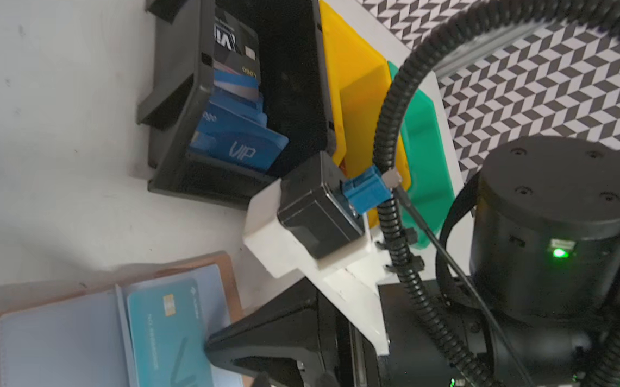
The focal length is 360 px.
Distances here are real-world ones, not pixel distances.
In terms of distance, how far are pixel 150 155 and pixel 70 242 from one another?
0.070 meters

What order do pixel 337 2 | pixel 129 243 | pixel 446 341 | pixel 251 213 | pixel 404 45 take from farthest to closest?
pixel 404 45, pixel 337 2, pixel 129 243, pixel 446 341, pixel 251 213

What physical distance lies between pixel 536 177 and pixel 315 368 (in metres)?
0.138

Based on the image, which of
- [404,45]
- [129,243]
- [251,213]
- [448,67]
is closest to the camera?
[251,213]

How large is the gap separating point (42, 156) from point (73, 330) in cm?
8.9

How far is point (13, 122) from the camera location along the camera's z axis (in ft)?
0.591

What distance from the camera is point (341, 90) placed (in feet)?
1.396

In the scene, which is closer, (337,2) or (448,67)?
(337,2)

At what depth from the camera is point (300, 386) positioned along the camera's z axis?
225 mm

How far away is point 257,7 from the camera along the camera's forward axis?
0.310 metres

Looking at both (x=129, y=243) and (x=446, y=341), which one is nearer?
(x=446, y=341)

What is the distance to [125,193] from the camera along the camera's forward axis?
0.219 meters

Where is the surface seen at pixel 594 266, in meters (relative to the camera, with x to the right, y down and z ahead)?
(0.111, 0.026, 0.157)

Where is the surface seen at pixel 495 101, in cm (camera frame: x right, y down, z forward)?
(40.4, -19.4, 83.9)

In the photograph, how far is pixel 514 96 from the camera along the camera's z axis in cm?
82.1

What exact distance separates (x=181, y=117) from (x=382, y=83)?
0.865 feet

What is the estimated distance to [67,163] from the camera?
196 millimetres

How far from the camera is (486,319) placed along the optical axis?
19.5 cm

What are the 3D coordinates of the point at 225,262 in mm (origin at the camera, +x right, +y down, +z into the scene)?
(-63, 48, 266)

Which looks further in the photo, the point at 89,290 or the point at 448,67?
the point at 448,67

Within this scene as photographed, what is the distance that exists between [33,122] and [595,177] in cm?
27.4

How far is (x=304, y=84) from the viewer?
0.297 metres

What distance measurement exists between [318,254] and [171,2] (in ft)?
0.685
